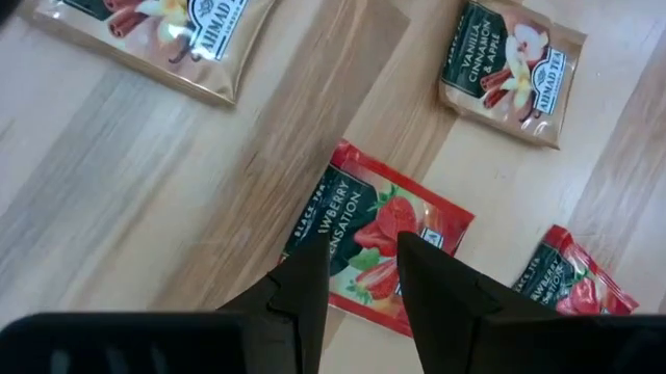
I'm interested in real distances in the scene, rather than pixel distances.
The point at (x=191, y=279) and the point at (x=417, y=327) are 4 inches apart.
The depth at the point at (x=254, y=19) is 5 inches.
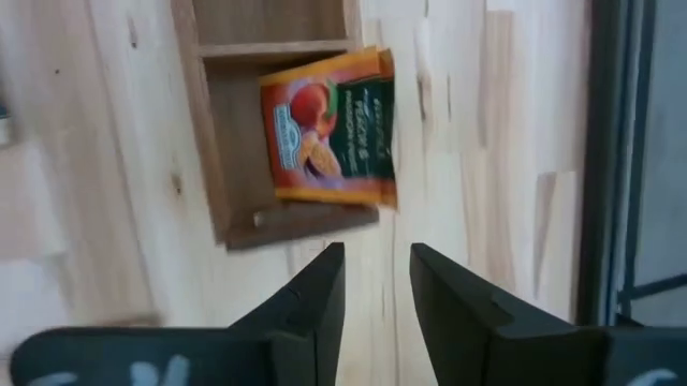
The point at (x=497, y=97) and the point at (x=189, y=153) are 8 inches apart.
The depth at the point at (x=497, y=97) is 10 inches.
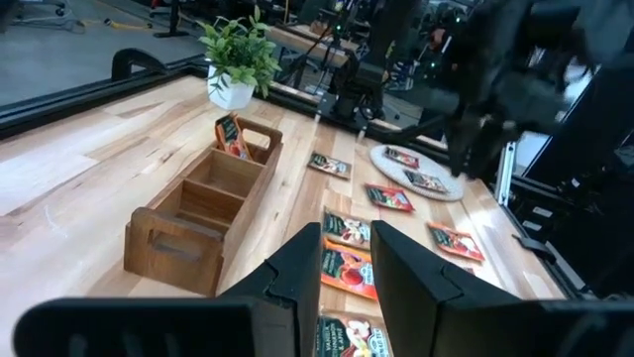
The point at (x=333, y=195) and the point at (x=536, y=80) are 11 inches apart.
The depth at the point at (x=285, y=90) is 32 inches.
